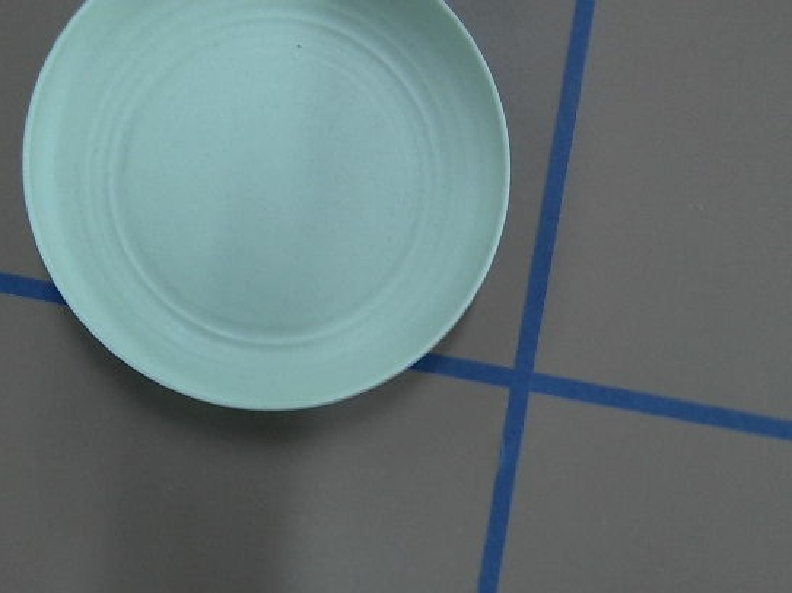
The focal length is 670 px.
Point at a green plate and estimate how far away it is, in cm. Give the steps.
Location: (269, 181)
Edges: (28, 204), (505, 204)
Apparent size = 505 - 28 = 477 px
Real size ≈ 22.7 cm
Distance = focal length × real size / apparent size = 670 × 22.7 / 477 = 31.9 cm
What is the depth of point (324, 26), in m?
0.345
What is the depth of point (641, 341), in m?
0.355
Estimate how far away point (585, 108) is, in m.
0.357
